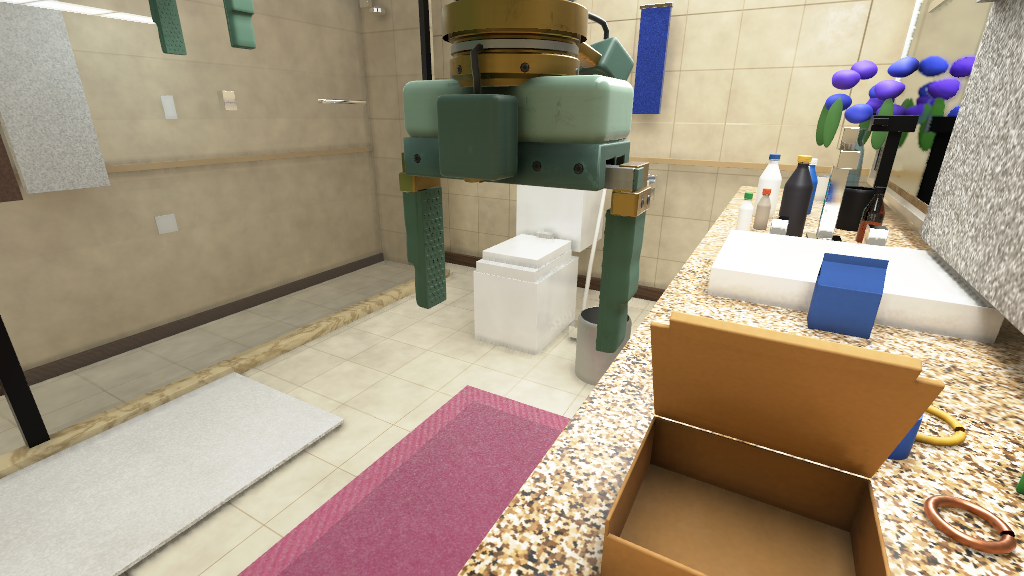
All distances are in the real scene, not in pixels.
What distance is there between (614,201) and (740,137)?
3.067m

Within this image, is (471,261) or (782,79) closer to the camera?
(782,79)

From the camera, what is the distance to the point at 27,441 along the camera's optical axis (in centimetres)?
174.3

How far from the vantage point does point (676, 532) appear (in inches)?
16.16

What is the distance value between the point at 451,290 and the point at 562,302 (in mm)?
1045

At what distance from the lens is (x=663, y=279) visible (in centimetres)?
333.0

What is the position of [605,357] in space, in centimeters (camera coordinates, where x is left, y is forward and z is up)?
(-44.5, 223.9, -33.1)

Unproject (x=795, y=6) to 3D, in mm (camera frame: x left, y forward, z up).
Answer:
(-1524, 2531, 1513)

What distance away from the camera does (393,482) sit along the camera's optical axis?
1.646 m

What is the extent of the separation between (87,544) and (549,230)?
2.398m

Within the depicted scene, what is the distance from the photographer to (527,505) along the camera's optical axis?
44.1 centimetres

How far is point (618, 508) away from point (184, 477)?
185.8cm

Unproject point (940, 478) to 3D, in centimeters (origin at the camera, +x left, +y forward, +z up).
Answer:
(-43.6, 47.9, -19.4)

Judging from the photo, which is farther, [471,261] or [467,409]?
[471,261]

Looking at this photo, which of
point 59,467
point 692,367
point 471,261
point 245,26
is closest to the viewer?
point 692,367

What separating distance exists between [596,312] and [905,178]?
132.6 centimetres

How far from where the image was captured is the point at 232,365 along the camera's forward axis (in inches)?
92.05

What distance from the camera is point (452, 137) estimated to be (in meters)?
0.211

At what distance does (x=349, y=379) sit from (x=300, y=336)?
52.8 centimetres

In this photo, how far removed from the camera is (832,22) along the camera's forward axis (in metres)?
2.477

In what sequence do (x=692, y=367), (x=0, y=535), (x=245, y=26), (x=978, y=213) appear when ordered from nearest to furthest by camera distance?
(x=692, y=367), (x=245, y=26), (x=978, y=213), (x=0, y=535)

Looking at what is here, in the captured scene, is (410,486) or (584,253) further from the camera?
(584,253)

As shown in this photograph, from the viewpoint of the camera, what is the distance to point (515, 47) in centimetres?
20.3
